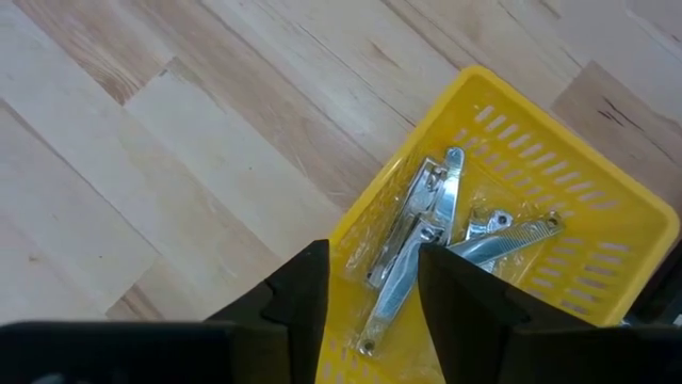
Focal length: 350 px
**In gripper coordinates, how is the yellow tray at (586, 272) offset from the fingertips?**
10.7 cm right, 3.8 cm down and 4.6 cm forward.

